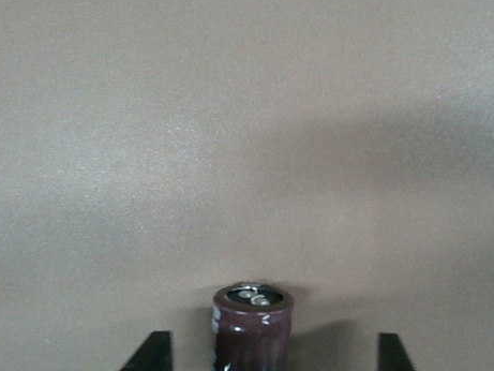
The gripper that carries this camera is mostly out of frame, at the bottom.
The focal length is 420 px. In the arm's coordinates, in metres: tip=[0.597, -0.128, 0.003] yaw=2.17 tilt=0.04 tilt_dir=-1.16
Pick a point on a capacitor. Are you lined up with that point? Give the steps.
Capacitor: at (252, 312)
Going straight down, the gripper lands at: (274, 361)
Gap right in the picture ≈ -0.004 m
Gap up in the picture ≈ 0.027 m
Picture right, in the arm's axes = (cos(yaw), sin(yaw)) = (cos(2.17), sin(2.17)) = (-0.564, 0.826)
Picture up, in the arm's axes = (-sin(yaw), cos(yaw)) = (-0.826, -0.564)
Move = gap right * picture right + gap up * picture up = -0.004 * (-0.564, 0.826) + 0.027 * (-0.826, -0.564) = (-0.020, -0.019) m
Target = tip + move = (0.597, -0.128) + (-0.020, -0.019) = (0.577, -0.147) m
Distance to move = sqrt((-0.020)^2 + (-0.019)^2) = 0.028 m
Lined up (within 0.02 m)? 0.028 >= 0.02, so no
